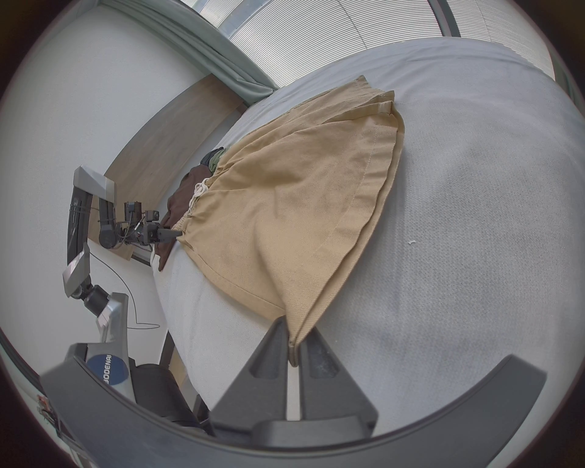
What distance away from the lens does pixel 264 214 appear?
17.9cm

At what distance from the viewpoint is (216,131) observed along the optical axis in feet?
3.27

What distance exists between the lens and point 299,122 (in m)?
0.20

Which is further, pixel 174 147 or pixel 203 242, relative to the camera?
pixel 174 147

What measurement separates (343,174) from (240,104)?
1.52 m

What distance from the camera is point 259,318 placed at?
13.6 centimetres

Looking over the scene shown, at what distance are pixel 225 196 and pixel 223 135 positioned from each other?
110.8cm

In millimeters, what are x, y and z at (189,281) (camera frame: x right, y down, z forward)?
(-195, 90, 261)

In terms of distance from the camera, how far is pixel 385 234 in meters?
0.10

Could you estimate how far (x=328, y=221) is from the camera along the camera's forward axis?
123 millimetres

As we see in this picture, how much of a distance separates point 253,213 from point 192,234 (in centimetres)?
17.9

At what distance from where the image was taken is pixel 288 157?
0.18 meters

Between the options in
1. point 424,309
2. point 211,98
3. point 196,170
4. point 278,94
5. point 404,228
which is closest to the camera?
point 424,309

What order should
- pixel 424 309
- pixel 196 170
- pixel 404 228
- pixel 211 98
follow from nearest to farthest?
pixel 424 309 → pixel 404 228 → pixel 196 170 → pixel 211 98

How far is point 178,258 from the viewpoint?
0.36 m

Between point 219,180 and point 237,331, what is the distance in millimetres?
269

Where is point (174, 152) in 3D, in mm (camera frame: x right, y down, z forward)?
(-759, -529, 806)

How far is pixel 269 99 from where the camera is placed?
80.6 cm

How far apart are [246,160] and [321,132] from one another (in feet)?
0.39

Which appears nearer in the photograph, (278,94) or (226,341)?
(226,341)

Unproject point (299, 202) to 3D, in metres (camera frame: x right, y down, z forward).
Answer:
(0.008, -0.031, 0.154)

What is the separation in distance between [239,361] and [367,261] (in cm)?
14.9

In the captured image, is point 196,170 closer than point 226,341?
No
